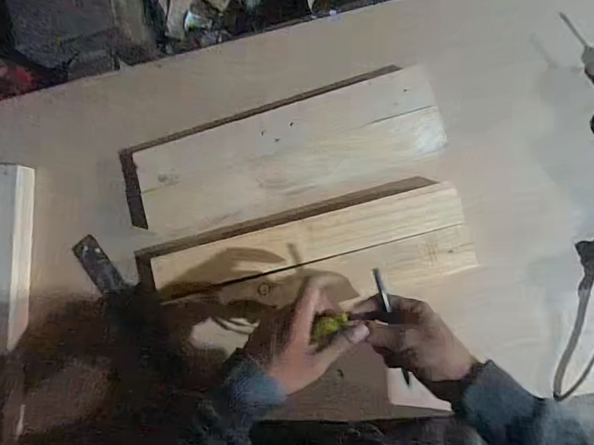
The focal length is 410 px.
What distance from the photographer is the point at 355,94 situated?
1.863ft

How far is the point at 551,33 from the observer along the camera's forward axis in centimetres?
54.9

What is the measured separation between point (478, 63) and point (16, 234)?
27.84 inches

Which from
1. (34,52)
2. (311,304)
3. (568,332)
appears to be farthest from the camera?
(34,52)

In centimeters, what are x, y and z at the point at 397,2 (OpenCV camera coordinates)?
(13.9, -30.5, 56.7)

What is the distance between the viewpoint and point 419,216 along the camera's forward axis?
0.539 m

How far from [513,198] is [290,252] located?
317 mm

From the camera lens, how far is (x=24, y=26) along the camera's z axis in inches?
48.80

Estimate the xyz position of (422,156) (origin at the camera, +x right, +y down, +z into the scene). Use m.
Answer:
(0.172, -0.090, 0.561)

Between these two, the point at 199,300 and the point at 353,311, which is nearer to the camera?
the point at 353,311

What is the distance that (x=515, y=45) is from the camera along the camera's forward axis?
1.779ft

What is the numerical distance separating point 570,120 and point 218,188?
0.496 meters

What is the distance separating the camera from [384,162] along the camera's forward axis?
1.900 feet

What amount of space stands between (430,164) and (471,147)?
0.194 feet

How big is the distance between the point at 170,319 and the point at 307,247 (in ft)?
0.716

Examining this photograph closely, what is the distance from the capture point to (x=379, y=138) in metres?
0.575

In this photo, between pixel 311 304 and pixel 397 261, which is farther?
pixel 397 261

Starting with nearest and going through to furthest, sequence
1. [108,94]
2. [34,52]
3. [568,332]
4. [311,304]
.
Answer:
[311,304] < [568,332] < [108,94] < [34,52]

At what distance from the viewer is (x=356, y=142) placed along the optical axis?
58.1 cm

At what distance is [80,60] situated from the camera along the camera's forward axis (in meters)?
1.300

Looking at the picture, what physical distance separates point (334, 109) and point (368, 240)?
18.9 cm

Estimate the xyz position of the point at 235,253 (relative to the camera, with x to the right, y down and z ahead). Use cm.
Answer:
(-8.5, 4.3, 56.8)
